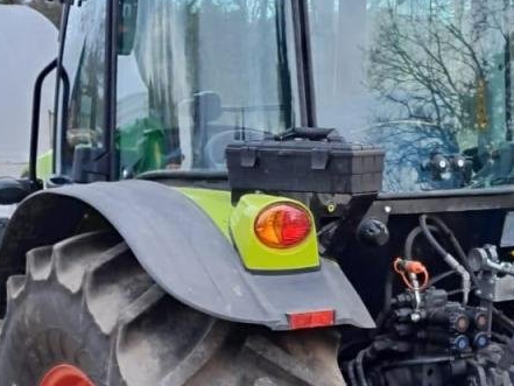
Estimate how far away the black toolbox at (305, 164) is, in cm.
239.1
